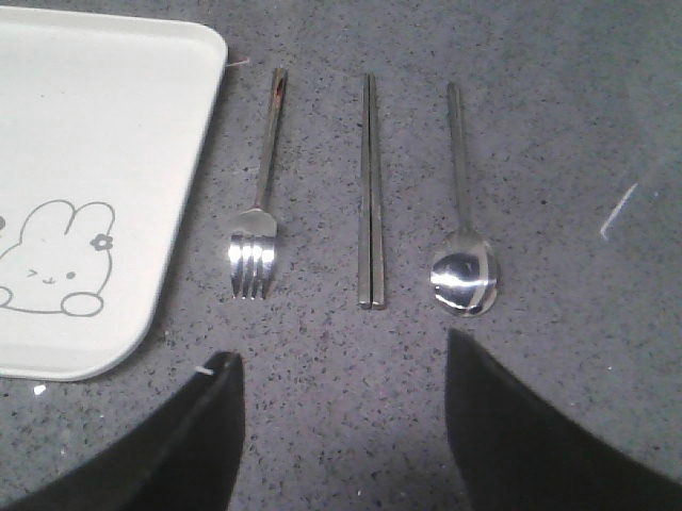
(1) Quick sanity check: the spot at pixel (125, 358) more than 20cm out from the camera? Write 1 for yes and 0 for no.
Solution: 1
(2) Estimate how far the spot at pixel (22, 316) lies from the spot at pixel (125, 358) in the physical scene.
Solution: 6cm.
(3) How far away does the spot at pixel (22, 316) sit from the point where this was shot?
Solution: 26cm.
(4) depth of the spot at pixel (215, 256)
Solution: 29cm.
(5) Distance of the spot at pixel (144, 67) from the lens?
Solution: 37cm.
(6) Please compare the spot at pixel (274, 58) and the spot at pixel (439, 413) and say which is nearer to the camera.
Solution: The spot at pixel (439, 413).
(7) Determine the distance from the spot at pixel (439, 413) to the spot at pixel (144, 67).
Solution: 30cm.
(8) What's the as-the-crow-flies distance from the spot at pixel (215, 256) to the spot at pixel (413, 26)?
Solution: 25cm.
